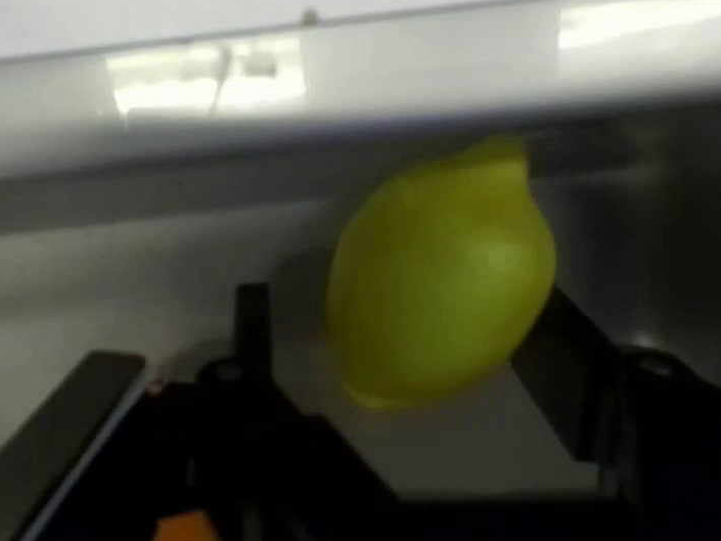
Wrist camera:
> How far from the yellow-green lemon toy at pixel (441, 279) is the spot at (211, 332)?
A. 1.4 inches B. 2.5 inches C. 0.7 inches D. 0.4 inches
B. 2.5 inches
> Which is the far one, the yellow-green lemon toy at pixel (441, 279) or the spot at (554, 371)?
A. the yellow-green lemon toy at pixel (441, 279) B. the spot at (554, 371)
B. the spot at (554, 371)
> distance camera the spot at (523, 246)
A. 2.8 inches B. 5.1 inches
B. 5.1 inches
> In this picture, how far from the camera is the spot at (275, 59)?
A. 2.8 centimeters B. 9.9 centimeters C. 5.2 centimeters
B. 9.9 centimeters
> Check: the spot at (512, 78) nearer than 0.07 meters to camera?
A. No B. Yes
A. No
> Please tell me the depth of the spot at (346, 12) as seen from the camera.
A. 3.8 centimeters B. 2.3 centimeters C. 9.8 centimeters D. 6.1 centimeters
C. 9.8 centimeters
